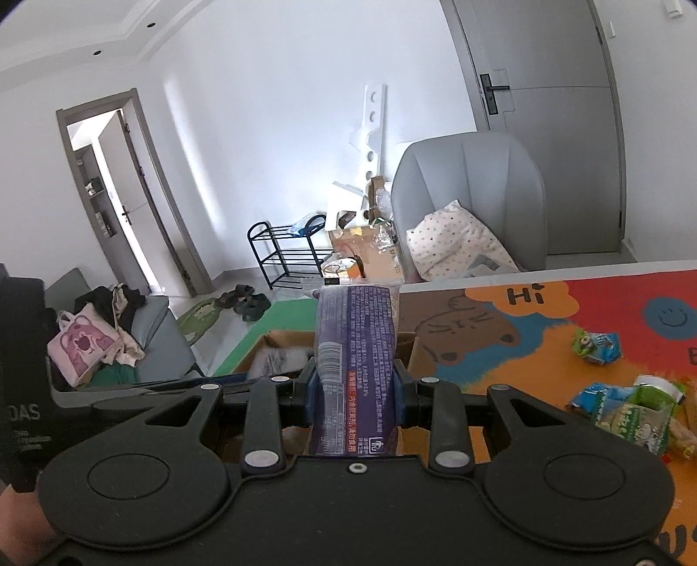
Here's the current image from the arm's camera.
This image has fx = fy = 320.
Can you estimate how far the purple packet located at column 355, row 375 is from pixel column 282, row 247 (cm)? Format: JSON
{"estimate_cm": 249.8}

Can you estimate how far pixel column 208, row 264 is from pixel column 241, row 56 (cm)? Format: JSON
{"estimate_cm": 183.8}

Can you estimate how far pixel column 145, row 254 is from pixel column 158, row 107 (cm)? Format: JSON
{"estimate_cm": 150.7}

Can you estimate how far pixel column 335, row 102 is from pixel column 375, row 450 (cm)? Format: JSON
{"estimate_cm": 204.0}

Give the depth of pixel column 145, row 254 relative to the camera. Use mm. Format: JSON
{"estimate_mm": 2874}

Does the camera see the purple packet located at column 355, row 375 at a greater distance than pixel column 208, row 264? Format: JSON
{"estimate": false}

